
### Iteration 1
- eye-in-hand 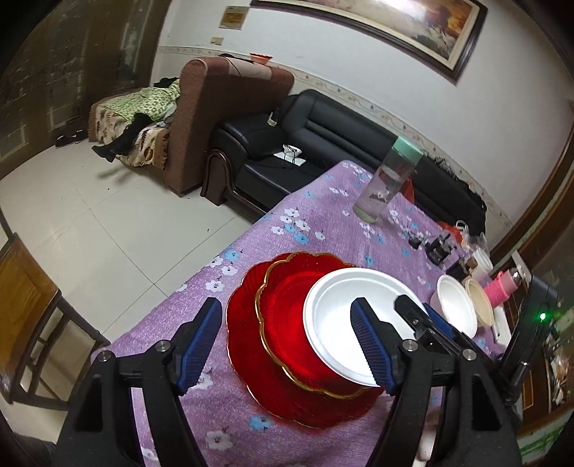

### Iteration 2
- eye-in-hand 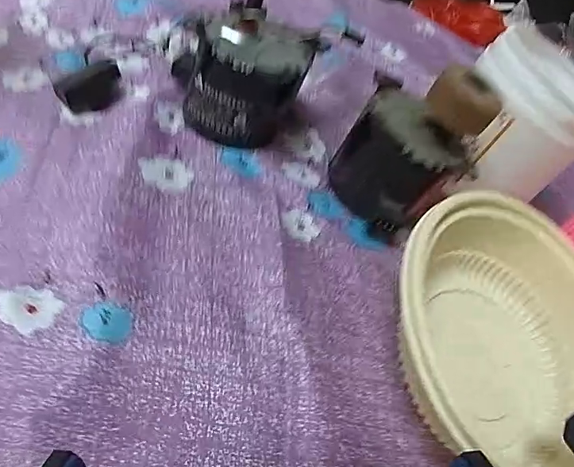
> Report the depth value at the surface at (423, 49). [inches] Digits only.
15.7
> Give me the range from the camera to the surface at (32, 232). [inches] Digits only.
7.3
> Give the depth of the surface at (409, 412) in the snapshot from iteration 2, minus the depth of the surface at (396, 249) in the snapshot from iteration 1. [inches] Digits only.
-10.5
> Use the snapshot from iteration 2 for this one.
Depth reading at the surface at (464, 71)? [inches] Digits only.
8.4
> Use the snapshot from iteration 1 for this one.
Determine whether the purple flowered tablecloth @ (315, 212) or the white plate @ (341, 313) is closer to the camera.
white plate
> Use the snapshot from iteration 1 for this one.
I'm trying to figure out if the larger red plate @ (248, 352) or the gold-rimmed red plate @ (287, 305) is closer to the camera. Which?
larger red plate
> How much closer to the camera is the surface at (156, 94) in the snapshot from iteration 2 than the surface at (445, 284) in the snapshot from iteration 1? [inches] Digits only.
4.9
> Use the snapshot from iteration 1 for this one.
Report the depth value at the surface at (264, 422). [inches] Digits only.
6.2
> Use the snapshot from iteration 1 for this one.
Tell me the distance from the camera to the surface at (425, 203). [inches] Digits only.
52.5
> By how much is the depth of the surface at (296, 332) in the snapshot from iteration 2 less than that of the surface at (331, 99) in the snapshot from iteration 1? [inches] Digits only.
47.2
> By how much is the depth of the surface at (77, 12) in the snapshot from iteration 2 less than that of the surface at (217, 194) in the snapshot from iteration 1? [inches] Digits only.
44.0
